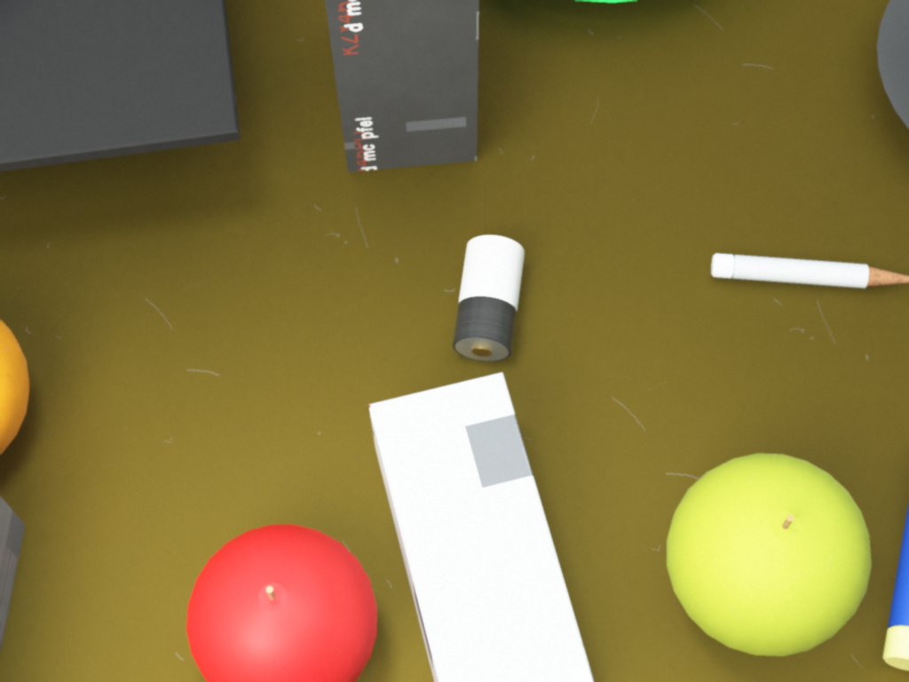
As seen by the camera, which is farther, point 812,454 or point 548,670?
point 812,454

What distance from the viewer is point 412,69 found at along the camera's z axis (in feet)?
2.141

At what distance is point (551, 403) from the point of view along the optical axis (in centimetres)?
67.6

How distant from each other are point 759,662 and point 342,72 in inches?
11.76

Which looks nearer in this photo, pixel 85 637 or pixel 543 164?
pixel 85 637

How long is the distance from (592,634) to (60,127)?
30.4 cm

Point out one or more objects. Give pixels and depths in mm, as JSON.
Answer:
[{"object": "pen", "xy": [802, 271], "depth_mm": 690}]

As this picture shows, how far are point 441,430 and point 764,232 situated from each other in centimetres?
19.5

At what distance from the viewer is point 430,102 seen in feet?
2.221

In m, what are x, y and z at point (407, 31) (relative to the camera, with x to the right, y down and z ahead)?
(-0.019, -0.126, 0.628)

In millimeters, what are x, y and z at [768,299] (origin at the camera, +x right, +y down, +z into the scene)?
(142, -19, 696)

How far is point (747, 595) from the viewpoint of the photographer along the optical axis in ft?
1.887

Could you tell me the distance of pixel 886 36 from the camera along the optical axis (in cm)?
73.5

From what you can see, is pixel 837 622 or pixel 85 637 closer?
pixel 837 622

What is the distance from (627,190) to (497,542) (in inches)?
7.98

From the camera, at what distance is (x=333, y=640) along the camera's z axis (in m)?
0.574

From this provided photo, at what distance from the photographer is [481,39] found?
755 mm

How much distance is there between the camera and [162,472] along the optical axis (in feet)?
2.178
